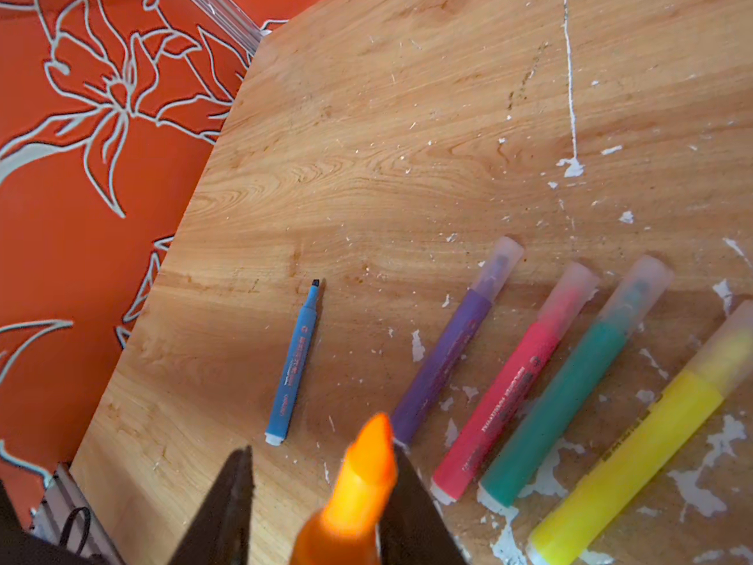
1. Which way should I push the purple pen @ column 426, row 387 to get it farther from the blue pen @ column 298, row 350: right or left, from the camera's view?
Right.
2. If some code reports x(the purple pen @ column 426, row 387) > x(the blue pen @ column 298, row 350) for this photo, which way across the image, left or right, does its x-axis run?
Right.
